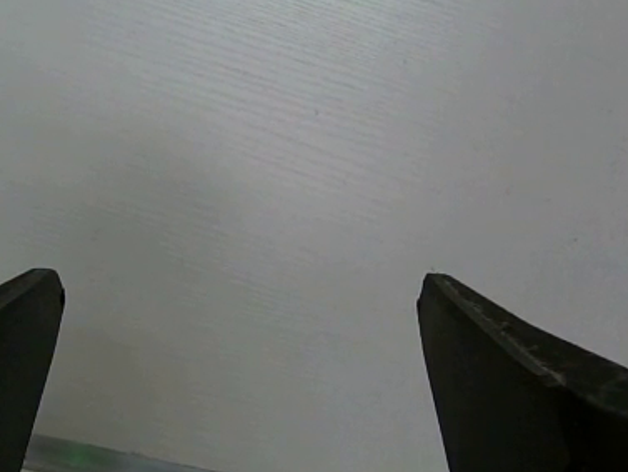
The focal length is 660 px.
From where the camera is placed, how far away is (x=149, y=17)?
1.076ft

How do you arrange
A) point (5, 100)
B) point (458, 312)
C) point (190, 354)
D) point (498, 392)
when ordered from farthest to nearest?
point (190, 354), point (5, 100), point (458, 312), point (498, 392)

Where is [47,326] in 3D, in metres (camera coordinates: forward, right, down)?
(0.140, -0.059, 0.020)

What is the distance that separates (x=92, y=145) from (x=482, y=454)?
277mm

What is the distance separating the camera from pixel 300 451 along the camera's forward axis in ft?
1.267

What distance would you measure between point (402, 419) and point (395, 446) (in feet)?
0.056

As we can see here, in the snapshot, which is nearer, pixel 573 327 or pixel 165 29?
pixel 165 29

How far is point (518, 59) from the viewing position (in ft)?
1.235

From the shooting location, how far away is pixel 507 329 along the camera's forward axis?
108mm

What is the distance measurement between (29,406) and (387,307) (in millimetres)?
273

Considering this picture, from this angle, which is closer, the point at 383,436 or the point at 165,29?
the point at 165,29

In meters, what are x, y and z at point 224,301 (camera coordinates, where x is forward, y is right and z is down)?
(0.361, -0.050, 0.036)

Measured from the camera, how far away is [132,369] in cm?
35.6

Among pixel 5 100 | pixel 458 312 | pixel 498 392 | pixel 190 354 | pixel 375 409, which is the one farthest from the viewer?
pixel 375 409

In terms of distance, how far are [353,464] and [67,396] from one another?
6.73 inches

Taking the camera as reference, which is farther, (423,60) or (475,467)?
(423,60)

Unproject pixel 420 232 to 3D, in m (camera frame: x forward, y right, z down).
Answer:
(0.380, 0.060, -0.002)

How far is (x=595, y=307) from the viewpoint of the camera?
413 mm

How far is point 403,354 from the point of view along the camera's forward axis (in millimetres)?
390

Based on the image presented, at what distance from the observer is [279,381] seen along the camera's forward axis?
376 millimetres

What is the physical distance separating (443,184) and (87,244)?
7.89 inches

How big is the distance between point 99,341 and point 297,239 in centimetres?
12.2

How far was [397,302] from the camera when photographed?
0.384m
